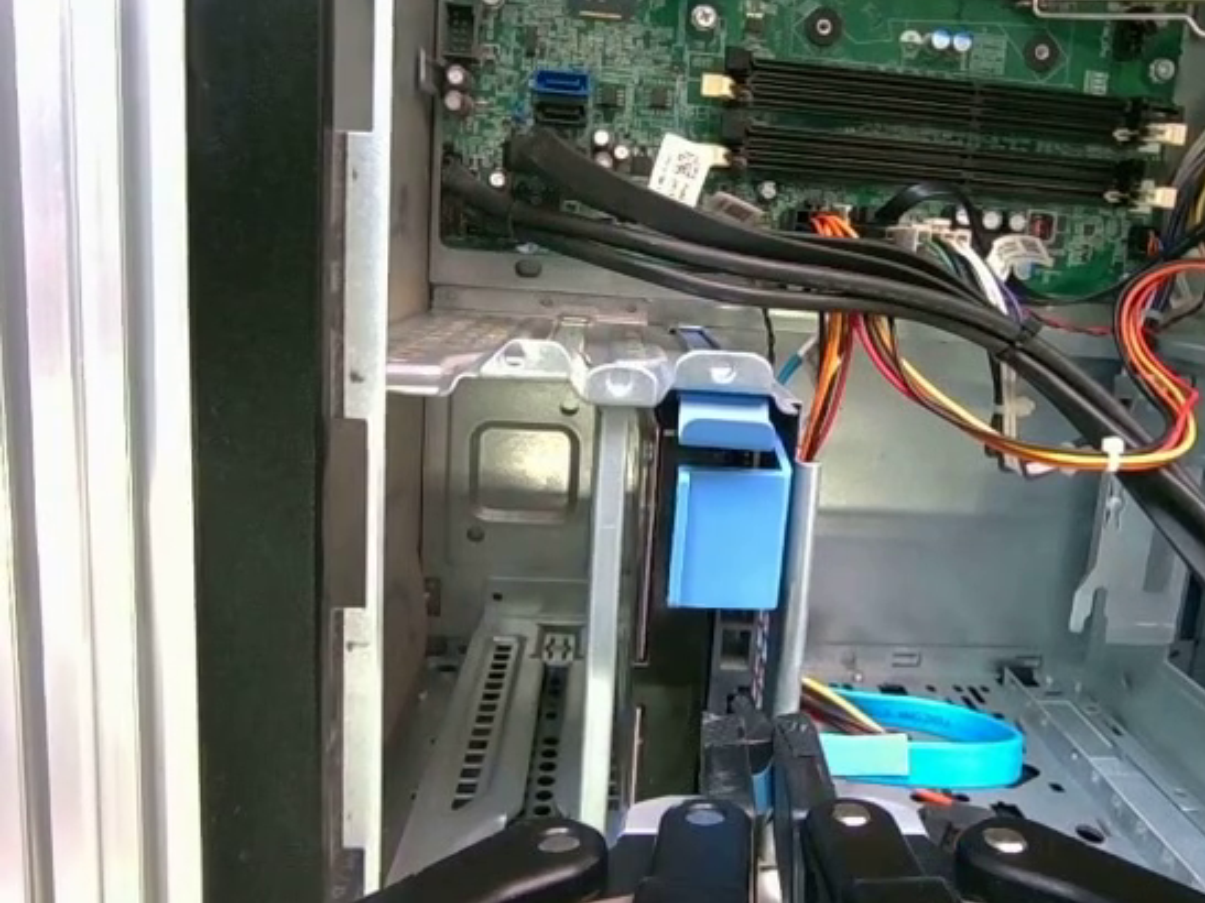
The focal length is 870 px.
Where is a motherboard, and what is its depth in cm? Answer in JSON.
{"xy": [809, 16], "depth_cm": 27.9}
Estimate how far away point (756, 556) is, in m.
0.161
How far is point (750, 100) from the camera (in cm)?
27.3
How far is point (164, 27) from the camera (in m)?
0.121
